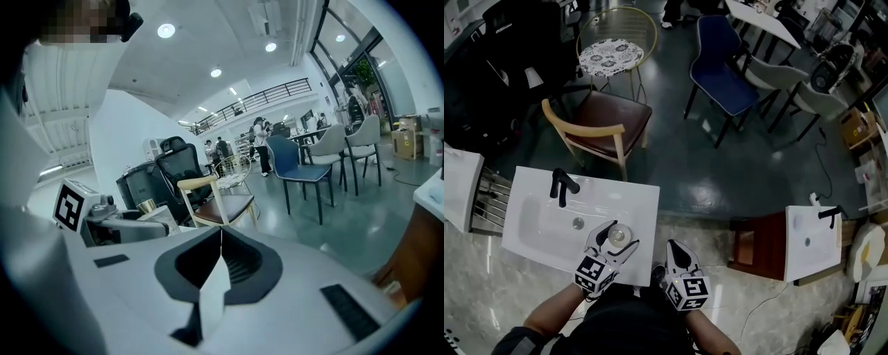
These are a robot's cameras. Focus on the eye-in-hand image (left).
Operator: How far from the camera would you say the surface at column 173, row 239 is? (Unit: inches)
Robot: 2.9
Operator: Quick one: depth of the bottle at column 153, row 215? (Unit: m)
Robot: 0.146
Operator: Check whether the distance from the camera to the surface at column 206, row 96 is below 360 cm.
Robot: No
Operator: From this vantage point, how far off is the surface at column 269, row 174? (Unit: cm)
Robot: 256.5
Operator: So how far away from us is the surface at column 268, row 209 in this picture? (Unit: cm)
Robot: 121.1
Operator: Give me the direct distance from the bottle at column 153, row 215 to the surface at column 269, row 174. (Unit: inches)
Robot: 108.7
